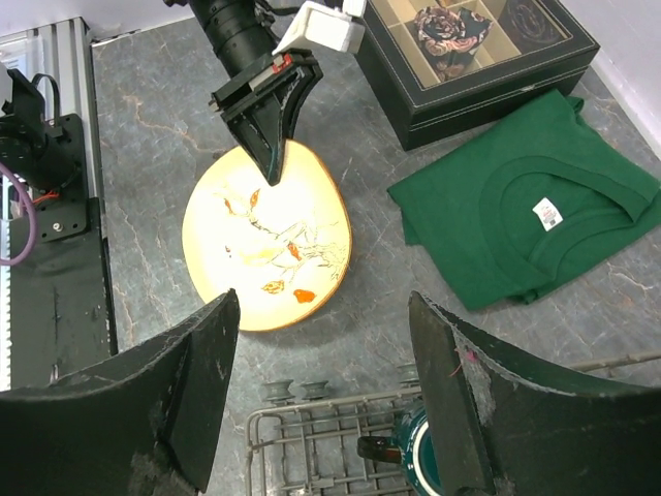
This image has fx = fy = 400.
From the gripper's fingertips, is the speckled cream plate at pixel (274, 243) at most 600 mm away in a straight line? yep
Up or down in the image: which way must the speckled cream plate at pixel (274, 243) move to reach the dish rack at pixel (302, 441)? down
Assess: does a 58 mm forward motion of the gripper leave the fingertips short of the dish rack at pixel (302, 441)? nope
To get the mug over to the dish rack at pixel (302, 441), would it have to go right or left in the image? left
